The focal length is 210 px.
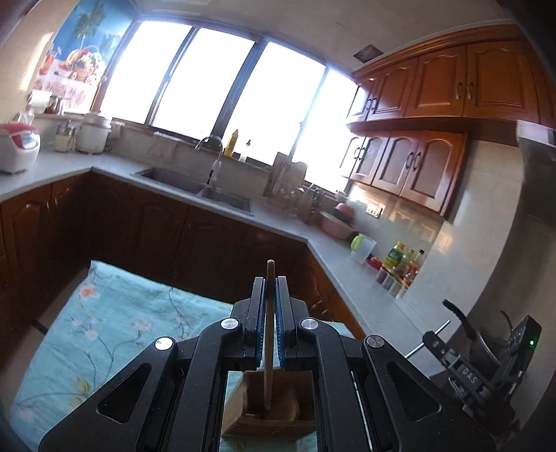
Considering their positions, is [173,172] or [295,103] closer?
[173,172]

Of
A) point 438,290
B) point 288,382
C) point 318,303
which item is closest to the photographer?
point 288,382

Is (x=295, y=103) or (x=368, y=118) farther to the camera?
(x=295, y=103)

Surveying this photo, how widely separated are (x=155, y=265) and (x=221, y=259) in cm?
43.4

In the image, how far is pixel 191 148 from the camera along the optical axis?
1.487m

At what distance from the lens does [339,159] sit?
5.659ft

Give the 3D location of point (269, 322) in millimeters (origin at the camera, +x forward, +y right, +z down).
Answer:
(114, 1, 53)

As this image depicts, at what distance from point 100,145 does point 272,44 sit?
1700mm

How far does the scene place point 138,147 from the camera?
4.601 ft

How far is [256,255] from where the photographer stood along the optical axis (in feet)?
4.155

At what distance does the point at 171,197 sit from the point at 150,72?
137.3cm

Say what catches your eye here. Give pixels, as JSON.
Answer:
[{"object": "wooden chopstick", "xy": [268, 334]}]

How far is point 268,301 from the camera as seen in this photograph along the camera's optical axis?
0.118 metres

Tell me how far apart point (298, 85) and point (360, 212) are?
1.258 metres

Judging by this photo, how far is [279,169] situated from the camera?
1476 millimetres

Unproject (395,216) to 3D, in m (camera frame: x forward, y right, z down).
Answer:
(1.303, 0.887, -0.082)

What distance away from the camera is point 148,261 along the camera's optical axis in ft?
3.896

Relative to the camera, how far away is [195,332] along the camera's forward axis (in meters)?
0.415
